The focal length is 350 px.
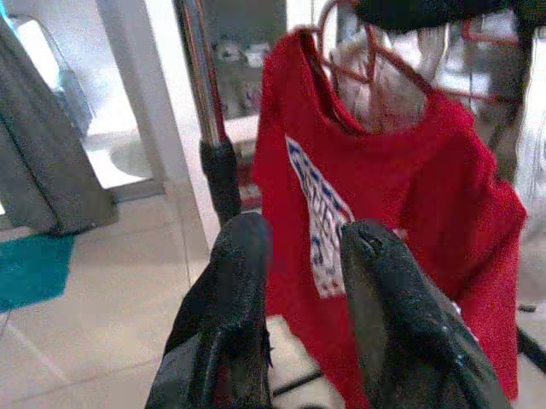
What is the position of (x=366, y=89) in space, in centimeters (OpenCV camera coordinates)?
(8.8, -11.7, 34.7)

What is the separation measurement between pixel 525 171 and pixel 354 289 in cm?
32.6

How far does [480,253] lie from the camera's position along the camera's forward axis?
254 millimetres

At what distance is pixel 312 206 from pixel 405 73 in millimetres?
207

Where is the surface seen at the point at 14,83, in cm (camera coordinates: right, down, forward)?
(-69.0, -31.8, 89.1)

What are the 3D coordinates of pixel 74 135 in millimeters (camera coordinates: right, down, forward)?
(-628, -212, 1052)

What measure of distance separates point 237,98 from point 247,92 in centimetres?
3.3

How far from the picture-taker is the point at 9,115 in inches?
36.55

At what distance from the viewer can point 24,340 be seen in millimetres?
963

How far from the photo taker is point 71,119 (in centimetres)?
119.2

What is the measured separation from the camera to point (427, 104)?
256 mm

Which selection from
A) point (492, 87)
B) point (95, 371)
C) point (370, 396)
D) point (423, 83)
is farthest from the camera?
point (95, 371)

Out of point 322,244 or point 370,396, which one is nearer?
point 370,396

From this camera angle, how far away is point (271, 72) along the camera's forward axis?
41.2 centimetres

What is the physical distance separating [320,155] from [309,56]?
10.2 cm

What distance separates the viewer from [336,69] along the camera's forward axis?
36.3 centimetres

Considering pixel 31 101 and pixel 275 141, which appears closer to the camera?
pixel 275 141

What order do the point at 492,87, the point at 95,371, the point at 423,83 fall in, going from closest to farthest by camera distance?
the point at 423,83 → the point at 492,87 → the point at 95,371

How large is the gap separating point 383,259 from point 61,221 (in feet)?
4.455

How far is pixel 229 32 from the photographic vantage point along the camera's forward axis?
894 mm

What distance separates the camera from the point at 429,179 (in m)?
0.278

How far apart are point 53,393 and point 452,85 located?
108.6 centimetres

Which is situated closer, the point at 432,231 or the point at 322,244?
the point at 432,231
